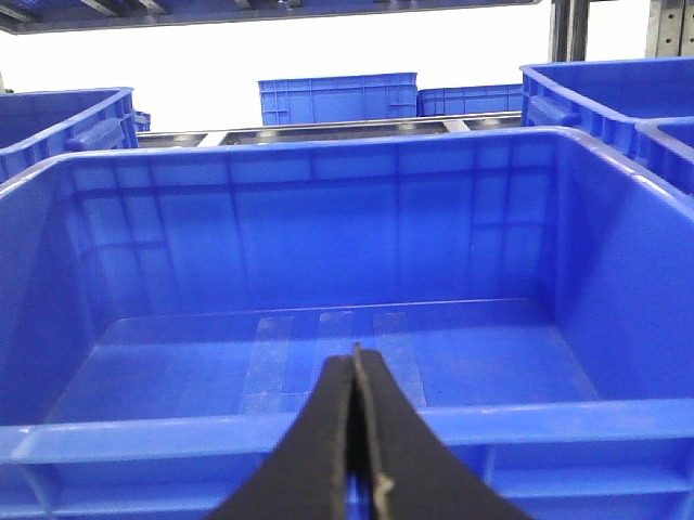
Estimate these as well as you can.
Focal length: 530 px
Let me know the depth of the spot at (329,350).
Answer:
45.1 centimeters
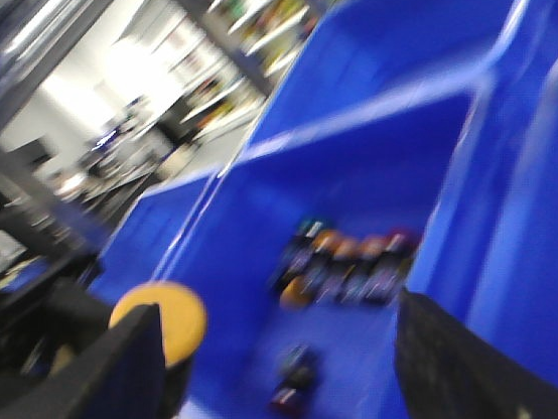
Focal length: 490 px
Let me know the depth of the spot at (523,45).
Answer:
39.0 centimeters
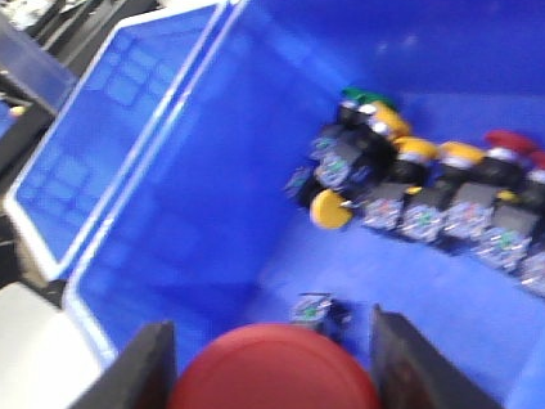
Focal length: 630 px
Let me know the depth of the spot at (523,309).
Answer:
39.6 centimeters
